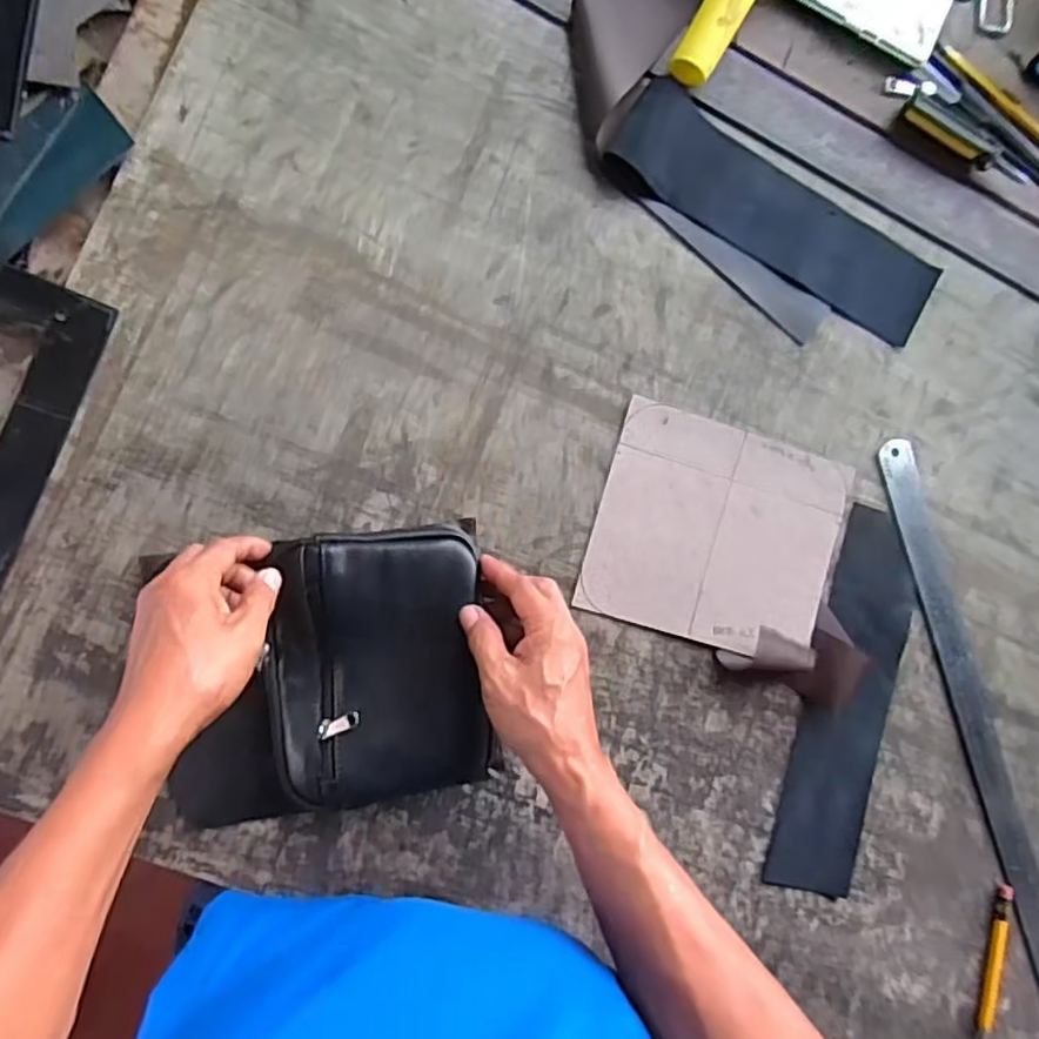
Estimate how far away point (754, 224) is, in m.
0.535
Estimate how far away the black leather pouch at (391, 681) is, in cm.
49.4
